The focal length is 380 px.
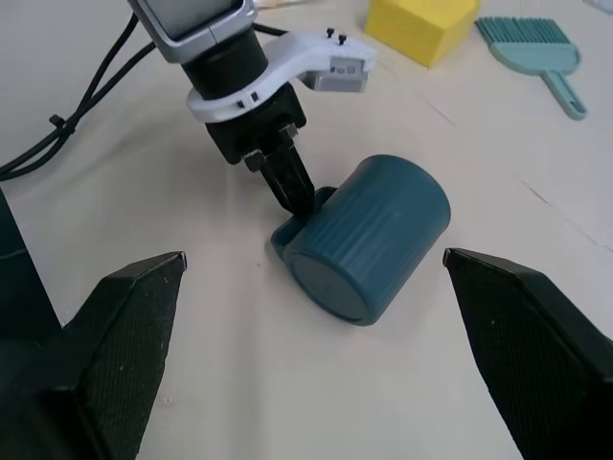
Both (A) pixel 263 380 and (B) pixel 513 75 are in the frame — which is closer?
(A) pixel 263 380

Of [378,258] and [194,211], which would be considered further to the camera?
[194,211]

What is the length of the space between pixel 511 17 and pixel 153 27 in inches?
20.09

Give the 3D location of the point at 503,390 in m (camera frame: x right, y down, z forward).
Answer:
(0.041, 0.033, 0.075)

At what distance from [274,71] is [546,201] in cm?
27.4

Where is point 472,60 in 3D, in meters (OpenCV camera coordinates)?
(0.206, -0.199, 0.445)

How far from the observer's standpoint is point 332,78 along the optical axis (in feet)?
0.77

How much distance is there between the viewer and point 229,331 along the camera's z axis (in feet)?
0.80

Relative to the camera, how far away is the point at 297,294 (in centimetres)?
26.2

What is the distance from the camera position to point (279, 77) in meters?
0.21

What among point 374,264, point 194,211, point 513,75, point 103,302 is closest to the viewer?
point 103,302

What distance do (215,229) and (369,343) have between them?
0.14 m

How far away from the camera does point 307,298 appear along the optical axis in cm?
26.0

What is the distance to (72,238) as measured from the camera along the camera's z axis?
10.54 inches

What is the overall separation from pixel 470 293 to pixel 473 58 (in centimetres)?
45.1

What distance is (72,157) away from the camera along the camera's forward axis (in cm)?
30.3

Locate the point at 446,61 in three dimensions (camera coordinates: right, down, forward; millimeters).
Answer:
(172, -194, 438)

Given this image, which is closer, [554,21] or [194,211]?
[194,211]

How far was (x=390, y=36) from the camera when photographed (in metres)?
0.43

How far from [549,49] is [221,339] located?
1.700 ft

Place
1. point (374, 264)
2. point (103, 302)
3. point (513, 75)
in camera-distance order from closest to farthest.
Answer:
1. point (103, 302)
2. point (374, 264)
3. point (513, 75)

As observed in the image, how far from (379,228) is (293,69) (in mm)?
103

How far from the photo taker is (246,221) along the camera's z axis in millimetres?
288
